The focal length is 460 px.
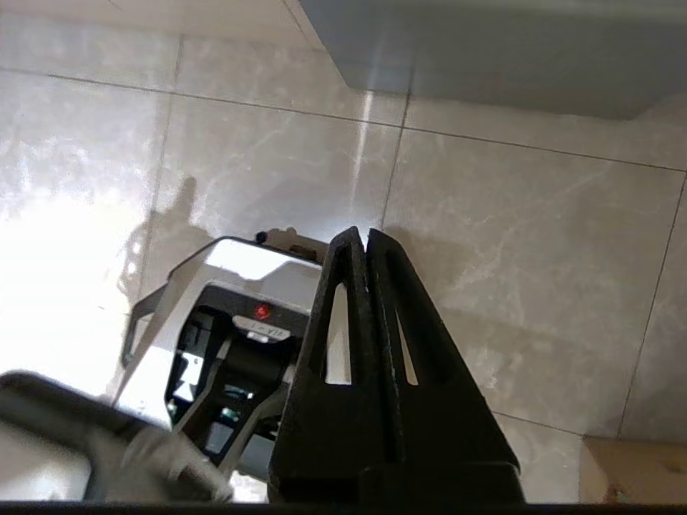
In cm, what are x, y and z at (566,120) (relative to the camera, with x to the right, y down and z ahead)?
(48.4, -30.0, 103.3)

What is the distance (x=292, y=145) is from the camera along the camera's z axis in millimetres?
1133

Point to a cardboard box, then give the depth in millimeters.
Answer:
[675, 473], 893 millimeters

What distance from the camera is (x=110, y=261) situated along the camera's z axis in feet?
4.014

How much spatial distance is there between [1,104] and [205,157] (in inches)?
25.90

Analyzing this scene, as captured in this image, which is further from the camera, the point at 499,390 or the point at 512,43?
the point at 499,390

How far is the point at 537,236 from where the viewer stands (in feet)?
3.445

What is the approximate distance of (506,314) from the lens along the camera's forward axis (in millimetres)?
1068

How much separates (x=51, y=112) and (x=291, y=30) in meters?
0.741

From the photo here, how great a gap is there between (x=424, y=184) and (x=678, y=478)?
0.750 m

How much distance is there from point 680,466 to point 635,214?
50.5 cm

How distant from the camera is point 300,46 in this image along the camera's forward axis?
1103mm

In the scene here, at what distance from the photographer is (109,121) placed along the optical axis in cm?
121.8

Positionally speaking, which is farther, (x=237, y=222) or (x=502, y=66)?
(x=237, y=222)

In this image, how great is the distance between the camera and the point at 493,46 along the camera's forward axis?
2.418 ft

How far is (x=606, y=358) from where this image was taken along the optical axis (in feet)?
3.395

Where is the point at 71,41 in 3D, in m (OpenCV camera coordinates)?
(-0.750, -0.595, 1.235)

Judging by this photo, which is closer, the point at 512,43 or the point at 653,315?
the point at 512,43
